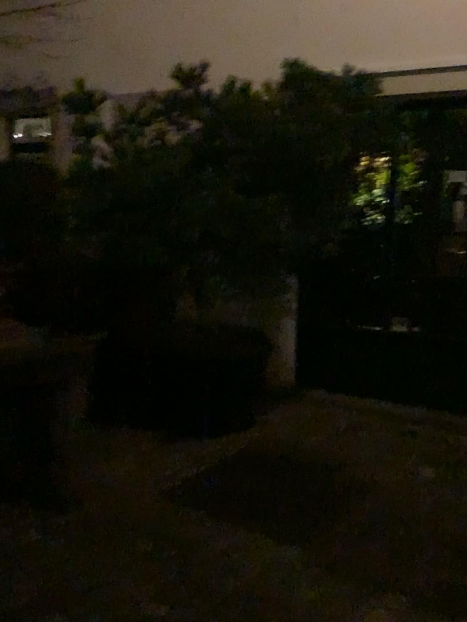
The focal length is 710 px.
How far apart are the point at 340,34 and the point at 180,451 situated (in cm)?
271

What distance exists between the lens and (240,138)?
3.52 m

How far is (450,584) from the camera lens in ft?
8.76

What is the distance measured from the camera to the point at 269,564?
2.77 m

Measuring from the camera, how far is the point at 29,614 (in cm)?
238

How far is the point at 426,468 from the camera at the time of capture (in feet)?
12.2

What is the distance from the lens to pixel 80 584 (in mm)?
2566

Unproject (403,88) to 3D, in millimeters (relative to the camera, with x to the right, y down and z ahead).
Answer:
(1019, -1337, 4204)

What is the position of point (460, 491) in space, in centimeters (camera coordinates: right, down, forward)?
(111, 88, 347)

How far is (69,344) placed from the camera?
9.94 feet

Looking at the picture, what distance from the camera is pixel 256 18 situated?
465 centimetres

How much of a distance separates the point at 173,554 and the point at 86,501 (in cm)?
59

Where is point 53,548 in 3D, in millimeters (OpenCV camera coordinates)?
(-696, 917, 2802)

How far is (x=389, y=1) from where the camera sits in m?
4.19
